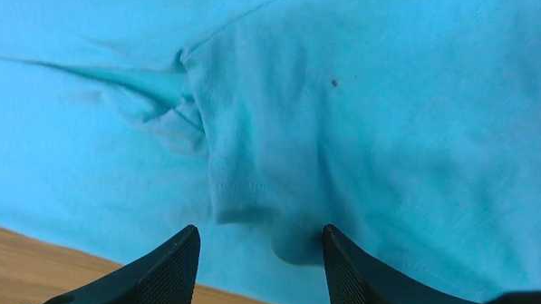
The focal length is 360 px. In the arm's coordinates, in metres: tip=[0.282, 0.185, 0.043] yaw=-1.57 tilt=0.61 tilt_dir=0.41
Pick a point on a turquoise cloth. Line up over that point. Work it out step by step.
Turquoise cloth: pixel (259, 106)
Where the gripper would land: (272, 215)
Gap right in the picture ≈ -0.003 m
Gap up in the picture ≈ 0.050 m
Picture right, in the arm's axes = (cos(yaw), sin(yaw)) = (cos(-1.57), sin(-1.57)) = (0.001, -1.000)
Picture up, in the arm's axes = (-sin(yaw), cos(yaw)) = (1.000, 0.001)
Move = gap right × picture right + gap up × picture up = -0.003 × (0.001, -1.000) + 0.050 × (1.000, 0.001) = (0.050, 0.003) m
Goal = tip + move = (0.282, 0.185) + (0.050, 0.003) = (0.332, 0.188) m
Length of the move = √(0.050² + 0.003²) = 0.050 m
Already lined up (within 0.02 m)? 0.050 ≥ 0.02, so no
